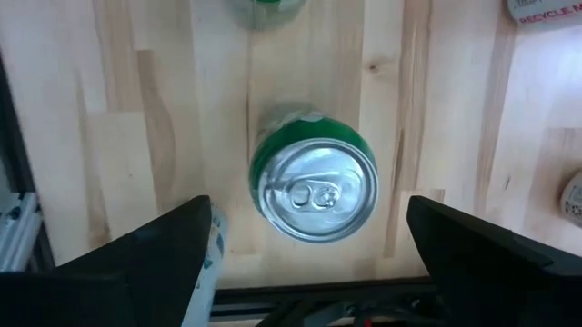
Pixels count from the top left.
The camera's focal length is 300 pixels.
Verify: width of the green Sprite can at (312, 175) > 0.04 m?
Yes
